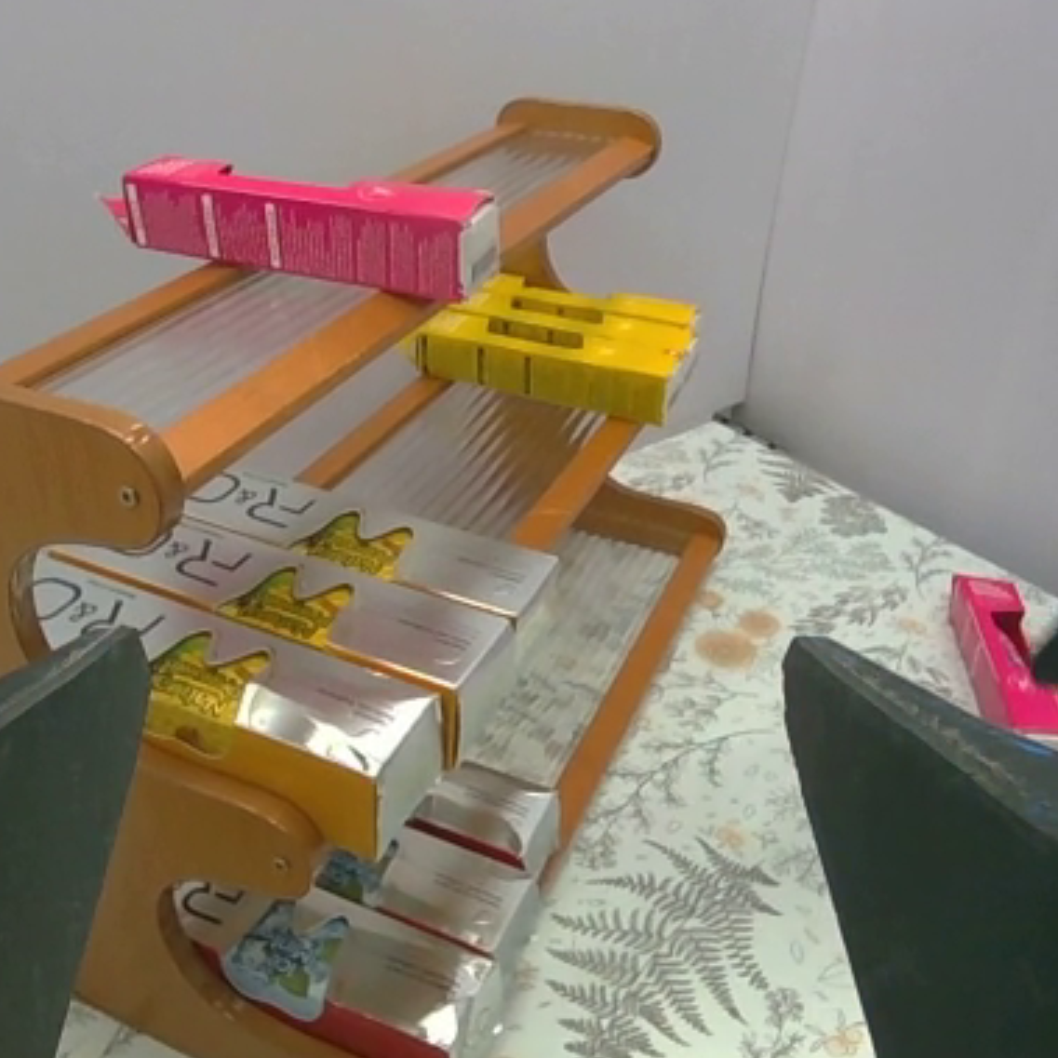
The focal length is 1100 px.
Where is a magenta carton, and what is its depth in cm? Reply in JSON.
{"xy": [411, 238], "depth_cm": 42.0}
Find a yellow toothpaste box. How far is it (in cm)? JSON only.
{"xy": [341, 738], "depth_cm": 35.8}
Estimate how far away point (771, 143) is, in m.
0.90
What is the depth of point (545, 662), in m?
0.70
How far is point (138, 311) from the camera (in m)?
0.42
